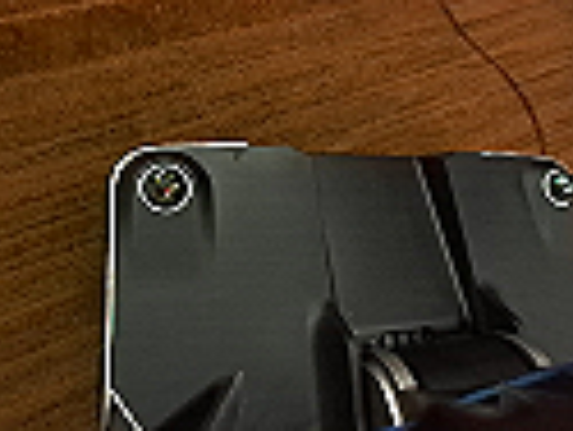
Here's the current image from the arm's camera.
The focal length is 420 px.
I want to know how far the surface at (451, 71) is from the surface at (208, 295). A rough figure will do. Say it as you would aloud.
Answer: eighty centimetres
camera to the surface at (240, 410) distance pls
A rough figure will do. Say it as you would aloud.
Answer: thirty-nine centimetres
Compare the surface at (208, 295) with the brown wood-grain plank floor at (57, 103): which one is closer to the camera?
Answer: the surface at (208, 295)
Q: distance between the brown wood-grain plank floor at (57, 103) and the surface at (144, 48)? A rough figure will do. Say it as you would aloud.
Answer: eighteen centimetres
